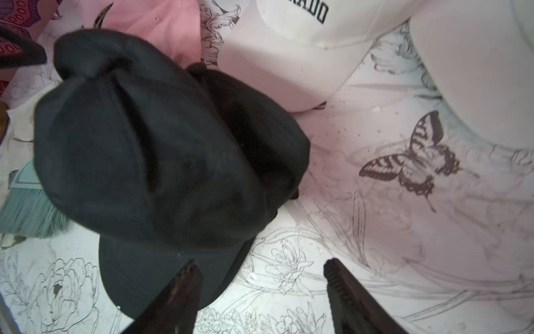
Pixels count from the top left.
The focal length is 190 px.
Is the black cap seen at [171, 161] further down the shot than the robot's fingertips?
No.
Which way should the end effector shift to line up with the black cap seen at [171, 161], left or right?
Left.
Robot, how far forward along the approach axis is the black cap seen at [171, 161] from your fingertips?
0.032 m.
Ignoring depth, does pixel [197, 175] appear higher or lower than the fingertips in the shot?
Higher.
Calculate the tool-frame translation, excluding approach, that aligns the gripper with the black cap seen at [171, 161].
Left 0.052 m, then up 0.042 m.
